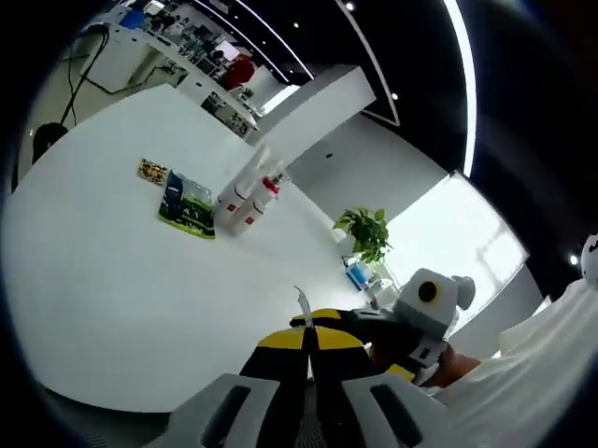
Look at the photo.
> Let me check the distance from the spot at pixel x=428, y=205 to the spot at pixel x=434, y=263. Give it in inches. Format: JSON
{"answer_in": 31}
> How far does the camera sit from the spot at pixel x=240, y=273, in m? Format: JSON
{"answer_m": 0.33}
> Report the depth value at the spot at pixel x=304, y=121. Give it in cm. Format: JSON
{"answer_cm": 243}
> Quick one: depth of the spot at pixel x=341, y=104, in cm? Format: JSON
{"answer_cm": 236}
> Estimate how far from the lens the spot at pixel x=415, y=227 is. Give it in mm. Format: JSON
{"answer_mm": 2297}
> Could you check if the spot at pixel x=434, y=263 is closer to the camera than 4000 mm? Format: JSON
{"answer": true}
